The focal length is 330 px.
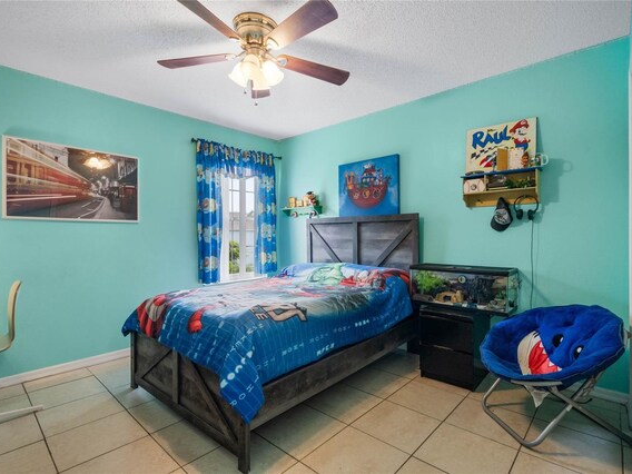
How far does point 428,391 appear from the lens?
267cm

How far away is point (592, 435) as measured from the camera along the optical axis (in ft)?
6.54

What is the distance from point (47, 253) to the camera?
3148mm

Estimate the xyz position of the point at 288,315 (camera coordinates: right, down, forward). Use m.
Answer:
(-0.18, 0.52, 2.17)

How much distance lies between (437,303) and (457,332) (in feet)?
1.11

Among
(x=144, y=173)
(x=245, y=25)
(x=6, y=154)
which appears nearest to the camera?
(x=245, y=25)

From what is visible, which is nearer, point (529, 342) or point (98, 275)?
point (529, 342)

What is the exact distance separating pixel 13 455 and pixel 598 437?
3515mm

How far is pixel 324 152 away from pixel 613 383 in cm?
376

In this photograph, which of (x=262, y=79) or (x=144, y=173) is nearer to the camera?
(x=262, y=79)

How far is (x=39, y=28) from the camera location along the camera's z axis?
2375 millimetres

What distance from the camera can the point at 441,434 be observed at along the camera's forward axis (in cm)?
207

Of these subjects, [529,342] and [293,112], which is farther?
[293,112]

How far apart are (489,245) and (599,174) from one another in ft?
3.24

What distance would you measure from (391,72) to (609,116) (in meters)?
1.74

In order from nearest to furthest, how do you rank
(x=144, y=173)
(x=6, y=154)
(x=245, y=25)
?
(x=245, y=25), (x=6, y=154), (x=144, y=173)

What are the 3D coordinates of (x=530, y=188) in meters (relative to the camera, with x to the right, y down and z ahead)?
(1.80, -0.41, 2.68)

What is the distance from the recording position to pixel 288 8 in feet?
6.92

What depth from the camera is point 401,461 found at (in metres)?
1.84

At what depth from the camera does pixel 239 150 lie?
4.52 metres

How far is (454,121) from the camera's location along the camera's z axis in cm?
324

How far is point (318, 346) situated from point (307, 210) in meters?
2.68

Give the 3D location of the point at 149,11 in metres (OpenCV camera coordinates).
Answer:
(-1.07, -1.46, 2.17)
